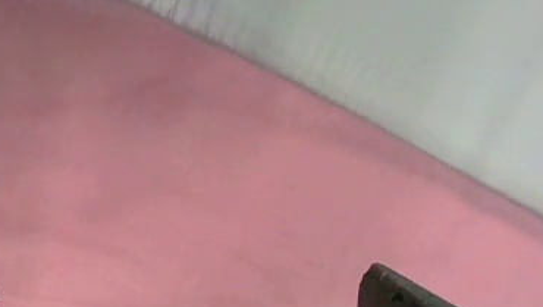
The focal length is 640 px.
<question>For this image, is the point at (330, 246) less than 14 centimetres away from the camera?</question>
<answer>No.</answer>
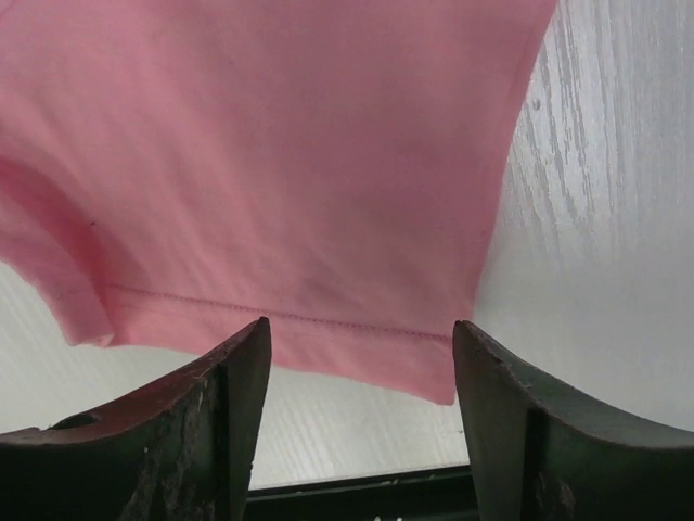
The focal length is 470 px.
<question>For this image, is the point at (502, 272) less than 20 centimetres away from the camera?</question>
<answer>Yes.</answer>
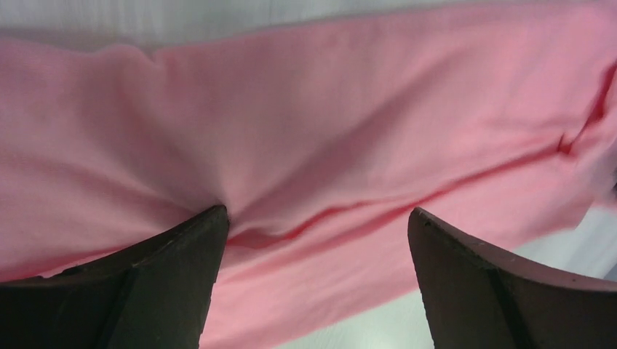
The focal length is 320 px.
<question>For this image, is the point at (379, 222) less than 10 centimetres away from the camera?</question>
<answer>No.</answer>
